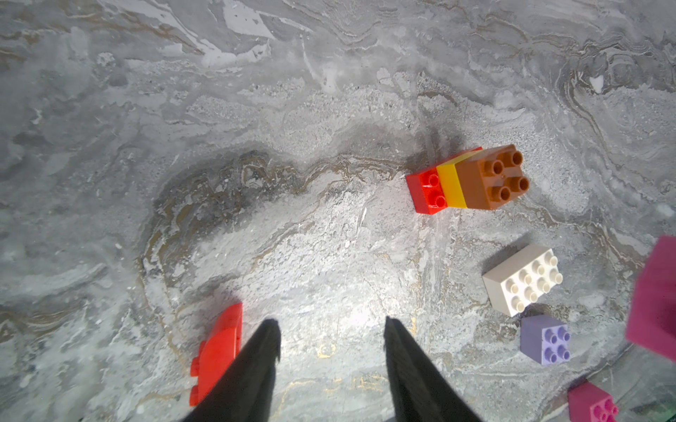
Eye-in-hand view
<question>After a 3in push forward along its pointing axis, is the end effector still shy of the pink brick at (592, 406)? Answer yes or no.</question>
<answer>no</answer>
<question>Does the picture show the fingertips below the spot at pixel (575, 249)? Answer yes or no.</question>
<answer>yes</answer>
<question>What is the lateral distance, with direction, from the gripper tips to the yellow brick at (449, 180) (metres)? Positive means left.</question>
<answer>-0.085</answer>
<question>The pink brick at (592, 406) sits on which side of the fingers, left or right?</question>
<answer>right</answer>
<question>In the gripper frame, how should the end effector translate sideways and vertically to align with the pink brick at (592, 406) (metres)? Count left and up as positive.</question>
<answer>(-0.253, -0.185)</answer>
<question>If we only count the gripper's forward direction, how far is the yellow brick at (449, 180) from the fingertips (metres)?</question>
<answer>0.097</answer>
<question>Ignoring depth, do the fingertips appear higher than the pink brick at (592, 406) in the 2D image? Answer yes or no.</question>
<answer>yes</answer>
